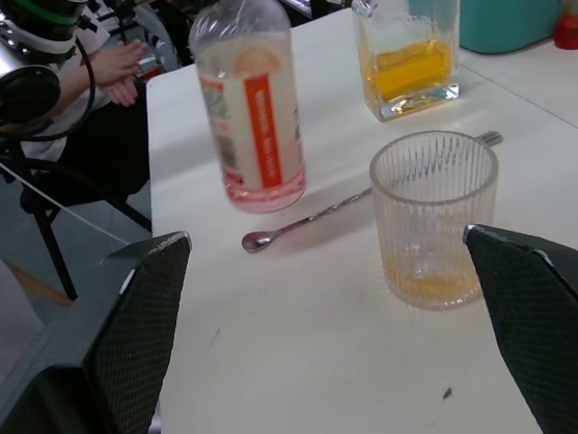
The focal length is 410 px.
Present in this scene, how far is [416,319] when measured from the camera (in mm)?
264

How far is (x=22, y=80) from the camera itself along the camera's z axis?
1.099 feet

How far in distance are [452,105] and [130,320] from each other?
438 millimetres

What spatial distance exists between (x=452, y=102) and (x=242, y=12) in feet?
0.96

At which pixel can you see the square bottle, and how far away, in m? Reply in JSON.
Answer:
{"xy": [410, 46], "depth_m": 0.397}

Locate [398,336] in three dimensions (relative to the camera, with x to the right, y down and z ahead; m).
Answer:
(0.069, 0.076, 0.259)

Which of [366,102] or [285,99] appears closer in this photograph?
[285,99]

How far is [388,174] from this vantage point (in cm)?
25.3

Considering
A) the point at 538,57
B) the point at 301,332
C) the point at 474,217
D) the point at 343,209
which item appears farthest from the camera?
the point at 538,57

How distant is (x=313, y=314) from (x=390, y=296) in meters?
0.05

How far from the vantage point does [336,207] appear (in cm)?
35.5

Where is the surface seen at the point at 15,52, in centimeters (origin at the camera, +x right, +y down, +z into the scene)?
(-22.6, -13.5, 33.2)

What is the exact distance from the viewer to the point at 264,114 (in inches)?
9.77

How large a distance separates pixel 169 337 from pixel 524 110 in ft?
1.38

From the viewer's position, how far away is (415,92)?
0.43 metres

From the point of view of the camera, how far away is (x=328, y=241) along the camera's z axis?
1.085 ft

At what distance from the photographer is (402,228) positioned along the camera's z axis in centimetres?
22.8
